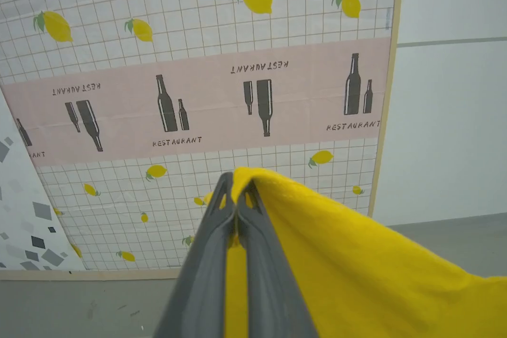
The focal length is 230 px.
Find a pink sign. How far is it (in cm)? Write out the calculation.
Location: (295, 94)
Edges: (15, 119), (384, 87)
Size in pixels = sqrt((384 - 15)^2 + (119 - 87)^2) = 370 px
Real size: about 122.8 cm
Distance from the camera = focal length * real size / size in pixels = 230 * 122.8 / 370 = 76.3 cm
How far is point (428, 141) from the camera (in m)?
0.941
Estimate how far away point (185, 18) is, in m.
0.649
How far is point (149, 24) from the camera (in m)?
0.655
